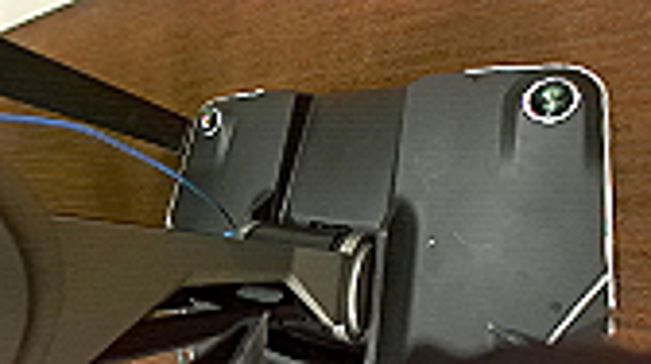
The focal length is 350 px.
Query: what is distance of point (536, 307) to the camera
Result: 36.9 cm
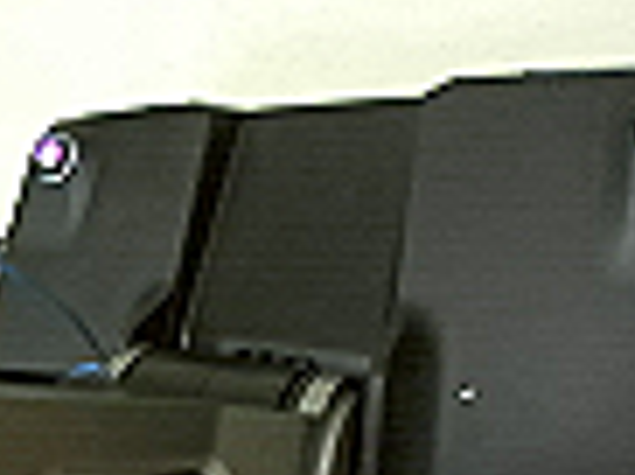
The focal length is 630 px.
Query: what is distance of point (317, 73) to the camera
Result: 86.7 cm
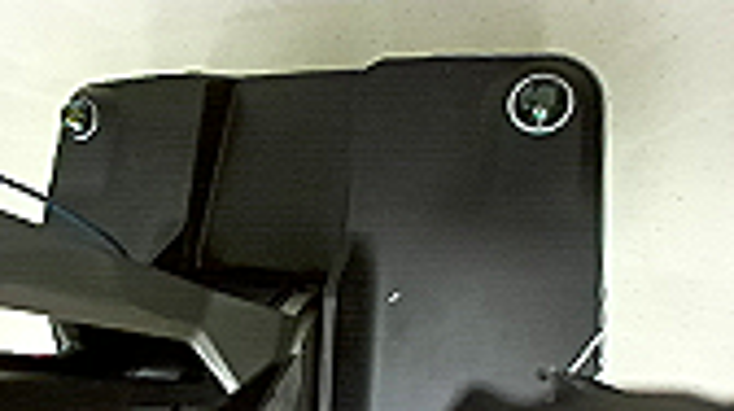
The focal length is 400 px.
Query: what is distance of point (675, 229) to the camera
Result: 55.7 cm
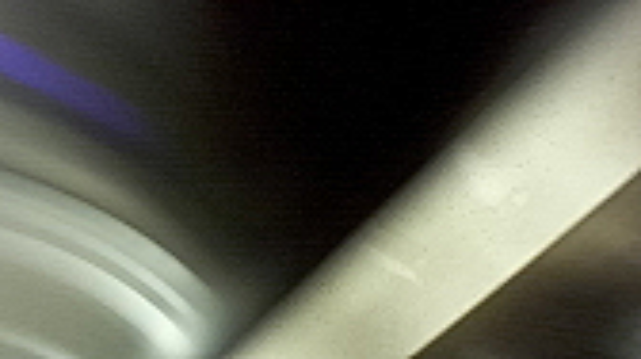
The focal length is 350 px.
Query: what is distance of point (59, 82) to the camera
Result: 16.0 cm
